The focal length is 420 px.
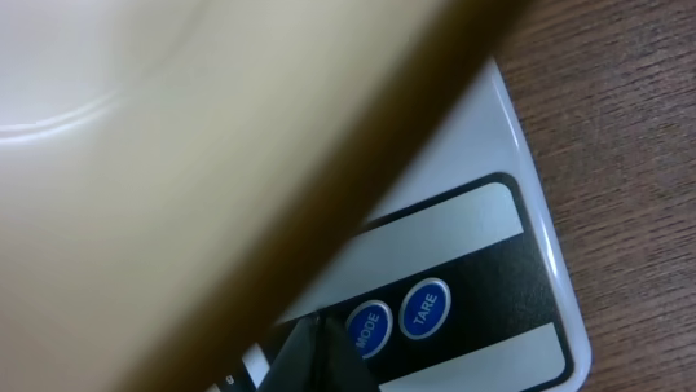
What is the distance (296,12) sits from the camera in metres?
0.101

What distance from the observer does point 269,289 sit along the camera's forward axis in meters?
0.101

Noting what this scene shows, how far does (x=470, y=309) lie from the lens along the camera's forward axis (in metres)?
0.100

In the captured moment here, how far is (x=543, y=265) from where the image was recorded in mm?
99

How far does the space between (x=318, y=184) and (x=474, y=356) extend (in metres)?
0.056

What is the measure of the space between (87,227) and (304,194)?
0.057m

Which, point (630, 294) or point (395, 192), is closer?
point (395, 192)

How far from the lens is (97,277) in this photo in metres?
0.105

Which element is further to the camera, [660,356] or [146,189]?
[660,356]

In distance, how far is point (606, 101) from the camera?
0.384ft

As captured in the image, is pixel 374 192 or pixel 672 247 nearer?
pixel 374 192

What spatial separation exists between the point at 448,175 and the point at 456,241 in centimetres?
1.5

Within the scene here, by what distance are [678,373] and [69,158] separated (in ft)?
0.576

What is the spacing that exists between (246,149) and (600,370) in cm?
11.7

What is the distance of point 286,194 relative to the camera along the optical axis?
0.103 m

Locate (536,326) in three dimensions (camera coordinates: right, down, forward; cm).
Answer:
(4.5, 3.1, 10.2)

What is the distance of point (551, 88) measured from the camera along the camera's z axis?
0.383 feet

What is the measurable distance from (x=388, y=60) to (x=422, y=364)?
0.244 ft

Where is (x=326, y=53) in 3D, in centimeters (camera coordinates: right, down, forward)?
(-0.5, -3.5, 10.2)

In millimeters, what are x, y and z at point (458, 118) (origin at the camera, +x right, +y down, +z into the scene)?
(24, -17, 94)

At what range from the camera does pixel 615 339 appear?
0.122 metres
